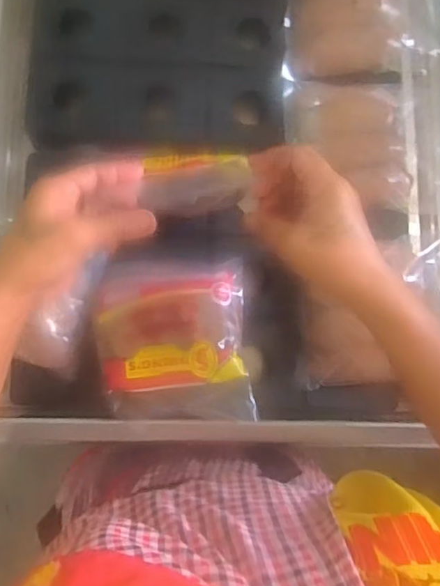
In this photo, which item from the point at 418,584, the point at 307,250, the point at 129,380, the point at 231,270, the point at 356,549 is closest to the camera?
the point at 418,584

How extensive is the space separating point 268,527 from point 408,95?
436mm

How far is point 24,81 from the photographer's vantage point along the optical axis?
21.41 inches

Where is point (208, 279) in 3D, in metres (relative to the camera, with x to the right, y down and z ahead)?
(-0.011, -0.013, 0.495)

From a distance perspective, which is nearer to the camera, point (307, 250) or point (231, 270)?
point (307, 250)

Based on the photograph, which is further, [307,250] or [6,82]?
[6,82]

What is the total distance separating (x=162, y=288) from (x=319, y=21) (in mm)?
308

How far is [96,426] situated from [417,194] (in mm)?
377

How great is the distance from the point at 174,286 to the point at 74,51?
0.284 m

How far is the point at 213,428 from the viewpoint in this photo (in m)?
0.472

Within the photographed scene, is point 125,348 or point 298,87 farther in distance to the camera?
point 298,87

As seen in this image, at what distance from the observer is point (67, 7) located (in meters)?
0.539

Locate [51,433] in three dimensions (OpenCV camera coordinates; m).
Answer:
(-0.146, 0.121, 0.457)

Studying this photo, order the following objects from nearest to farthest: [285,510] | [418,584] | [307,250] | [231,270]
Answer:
[418,584]
[285,510]
[307,250]
[231,270]

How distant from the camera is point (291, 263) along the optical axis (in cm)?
37.5

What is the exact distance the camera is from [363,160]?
1.658ft

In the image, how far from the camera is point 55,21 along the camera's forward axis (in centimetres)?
53.9

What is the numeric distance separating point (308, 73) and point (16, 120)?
30.9 cm

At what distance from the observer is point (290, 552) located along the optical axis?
0.929 feet

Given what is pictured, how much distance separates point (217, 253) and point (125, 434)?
0.606ft

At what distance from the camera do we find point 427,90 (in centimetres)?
53.6

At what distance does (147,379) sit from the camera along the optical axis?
0.461 meters

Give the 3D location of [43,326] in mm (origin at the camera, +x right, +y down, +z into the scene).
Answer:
(-162, 30, 481)
